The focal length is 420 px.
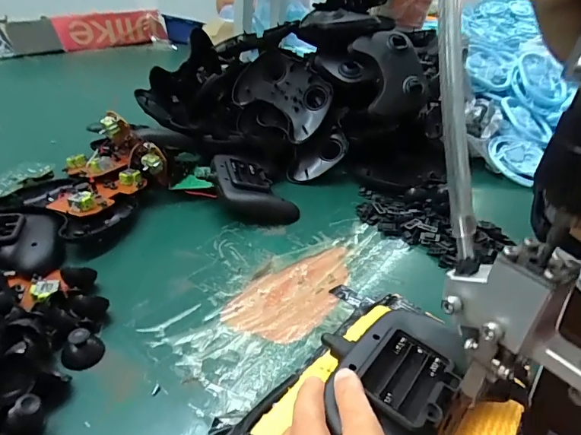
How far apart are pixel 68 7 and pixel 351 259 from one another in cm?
202.6

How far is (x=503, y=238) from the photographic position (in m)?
0.454

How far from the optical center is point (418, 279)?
39.7 centimetres

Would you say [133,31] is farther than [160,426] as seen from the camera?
Yes

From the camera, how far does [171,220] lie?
43.8cm

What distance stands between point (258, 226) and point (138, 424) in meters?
0.235

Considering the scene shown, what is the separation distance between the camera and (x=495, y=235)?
1.494ft

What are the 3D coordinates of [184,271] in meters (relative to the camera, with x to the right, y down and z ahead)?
(-0.094, 0.048, 0.377)

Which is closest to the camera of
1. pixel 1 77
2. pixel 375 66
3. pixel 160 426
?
pixel 160 426

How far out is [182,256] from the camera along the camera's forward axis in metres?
0.389

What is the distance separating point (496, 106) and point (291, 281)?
1.768 feet

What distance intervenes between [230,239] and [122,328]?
0.468 ft

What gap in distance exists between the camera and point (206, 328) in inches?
12.70

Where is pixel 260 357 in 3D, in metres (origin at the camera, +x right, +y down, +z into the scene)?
(-0.022, 0.101, 0.305)

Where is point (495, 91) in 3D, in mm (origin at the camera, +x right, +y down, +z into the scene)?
(356, -219, 735)

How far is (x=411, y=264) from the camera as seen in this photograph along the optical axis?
41.7 cm

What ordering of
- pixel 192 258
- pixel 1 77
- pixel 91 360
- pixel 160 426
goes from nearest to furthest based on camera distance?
pixel 160 426 < pixel 91 360 < pixel 192 258 < pixel 1 77

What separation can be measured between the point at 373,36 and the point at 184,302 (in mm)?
446

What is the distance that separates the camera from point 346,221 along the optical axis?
47.6cm

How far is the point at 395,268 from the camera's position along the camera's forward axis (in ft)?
1.343

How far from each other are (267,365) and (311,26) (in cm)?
47.7

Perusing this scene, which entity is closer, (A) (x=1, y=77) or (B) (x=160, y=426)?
(B) (x=160, y=426)

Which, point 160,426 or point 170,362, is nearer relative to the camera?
point 160,426
